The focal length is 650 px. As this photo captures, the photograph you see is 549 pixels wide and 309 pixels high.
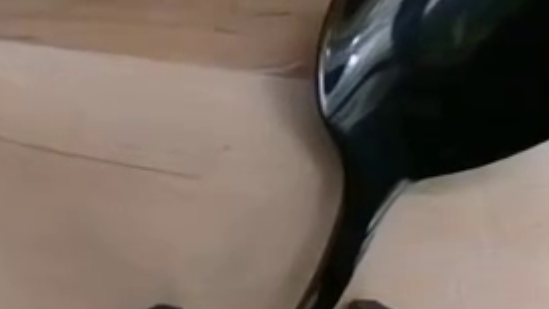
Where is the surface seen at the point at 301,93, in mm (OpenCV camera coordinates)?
(3, -7, 76)

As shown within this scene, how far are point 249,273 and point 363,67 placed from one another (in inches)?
1.18

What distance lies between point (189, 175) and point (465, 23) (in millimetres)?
36

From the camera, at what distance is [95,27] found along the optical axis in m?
0.071

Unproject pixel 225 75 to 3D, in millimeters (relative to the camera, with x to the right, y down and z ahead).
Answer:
(-6, -9, 74)

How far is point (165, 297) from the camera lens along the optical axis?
0.283 feet

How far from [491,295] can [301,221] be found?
0.033 meters

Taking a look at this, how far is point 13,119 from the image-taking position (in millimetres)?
74

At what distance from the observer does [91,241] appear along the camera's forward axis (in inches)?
3.22

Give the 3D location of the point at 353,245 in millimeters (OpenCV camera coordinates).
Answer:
(10, 12, 87)

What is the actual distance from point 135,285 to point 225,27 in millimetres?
36

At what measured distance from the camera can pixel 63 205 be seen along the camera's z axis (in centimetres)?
7.9

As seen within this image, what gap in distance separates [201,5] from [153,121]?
14 millimetres

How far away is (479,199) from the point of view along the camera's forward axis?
0.089 m

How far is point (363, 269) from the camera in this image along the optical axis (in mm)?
90

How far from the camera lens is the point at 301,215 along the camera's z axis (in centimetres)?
8.3

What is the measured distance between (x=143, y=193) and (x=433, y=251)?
1.59 inches

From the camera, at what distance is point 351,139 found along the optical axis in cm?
8.1
